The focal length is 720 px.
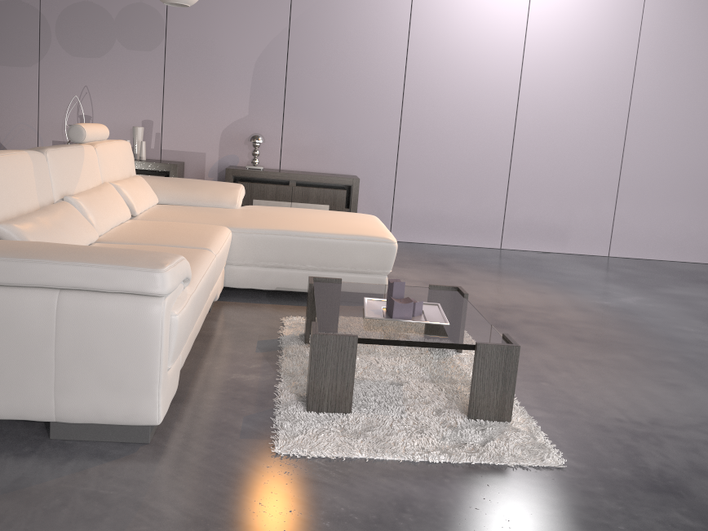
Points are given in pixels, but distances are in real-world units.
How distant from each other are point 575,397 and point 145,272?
5.64 feet

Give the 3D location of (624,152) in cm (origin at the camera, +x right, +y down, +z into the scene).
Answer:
(239, -100, 634)

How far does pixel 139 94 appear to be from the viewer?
5.94 m

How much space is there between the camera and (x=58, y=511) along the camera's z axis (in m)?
1.74

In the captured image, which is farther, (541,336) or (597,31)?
(597,31)

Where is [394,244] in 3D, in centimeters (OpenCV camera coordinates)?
(22, -11, 388)

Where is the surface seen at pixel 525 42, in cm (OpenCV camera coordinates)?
(146, -190, 610)

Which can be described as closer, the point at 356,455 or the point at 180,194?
the point at 356,455

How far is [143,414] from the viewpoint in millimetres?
2076

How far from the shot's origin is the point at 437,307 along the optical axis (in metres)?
2.83

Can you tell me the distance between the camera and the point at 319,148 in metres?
6.14

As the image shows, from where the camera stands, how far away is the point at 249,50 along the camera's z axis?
593cm

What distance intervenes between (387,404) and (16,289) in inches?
49.3

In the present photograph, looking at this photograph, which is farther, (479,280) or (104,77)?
(104,77)

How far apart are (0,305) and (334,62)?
14.7 ft

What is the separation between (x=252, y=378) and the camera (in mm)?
2718

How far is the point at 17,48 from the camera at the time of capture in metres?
5.80

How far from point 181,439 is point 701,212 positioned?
227 inches

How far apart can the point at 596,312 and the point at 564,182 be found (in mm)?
2350

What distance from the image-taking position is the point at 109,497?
1.82m

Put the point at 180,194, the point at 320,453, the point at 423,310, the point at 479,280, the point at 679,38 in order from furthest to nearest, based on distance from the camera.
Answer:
1. the point at 679,38
2. the point at 479,280
3. the point at 180,194
4. the point at 423,310
5. the point at 320,453

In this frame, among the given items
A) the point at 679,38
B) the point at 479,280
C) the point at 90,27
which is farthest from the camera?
the point at 679,38

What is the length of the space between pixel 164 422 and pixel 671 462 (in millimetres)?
1603
